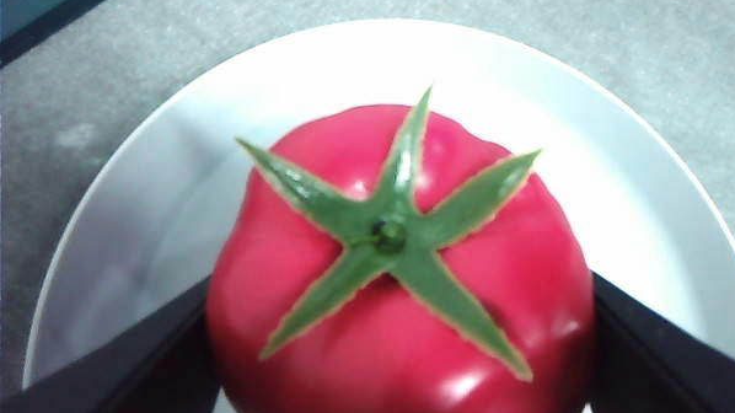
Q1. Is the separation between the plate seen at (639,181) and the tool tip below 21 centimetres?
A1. Yes

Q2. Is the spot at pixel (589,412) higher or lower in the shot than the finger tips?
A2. Lower

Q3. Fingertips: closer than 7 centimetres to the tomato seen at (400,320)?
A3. Yes

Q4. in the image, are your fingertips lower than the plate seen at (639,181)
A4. Yes

